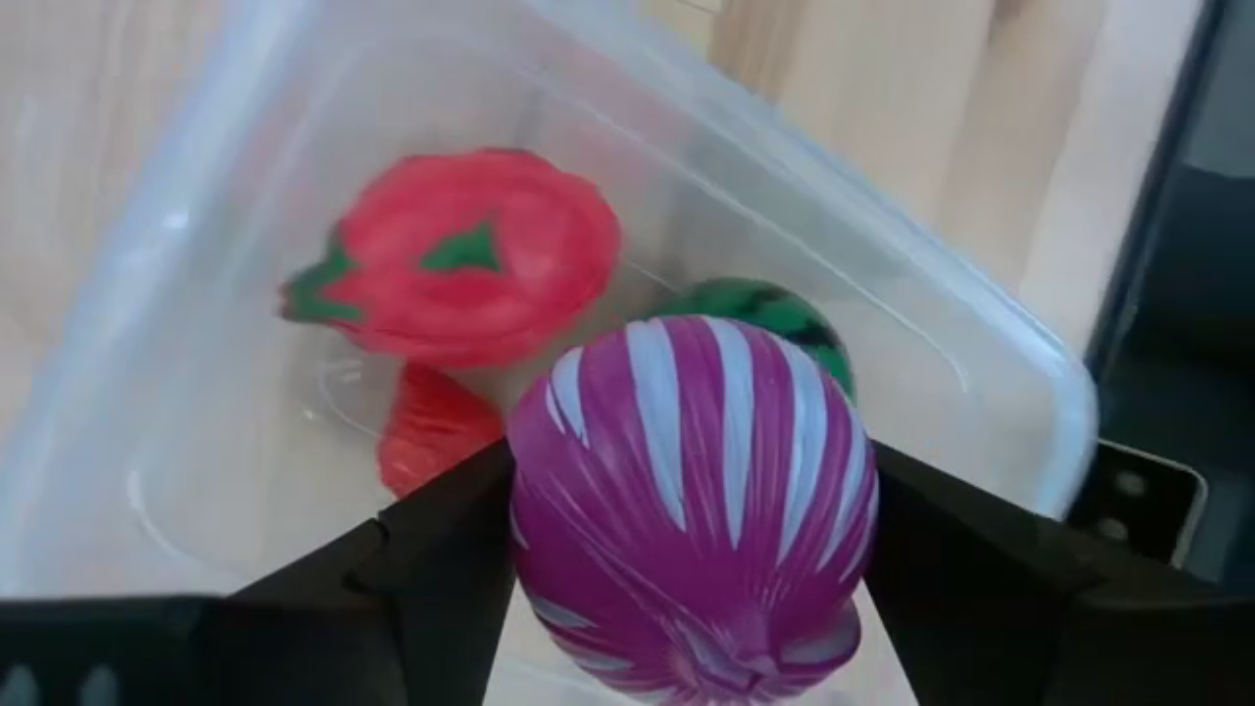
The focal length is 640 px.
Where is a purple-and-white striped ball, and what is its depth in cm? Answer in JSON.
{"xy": [695, 503], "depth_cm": 7.9}
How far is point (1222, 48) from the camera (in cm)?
23.6
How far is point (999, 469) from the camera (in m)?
0.25
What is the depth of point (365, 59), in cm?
15.8
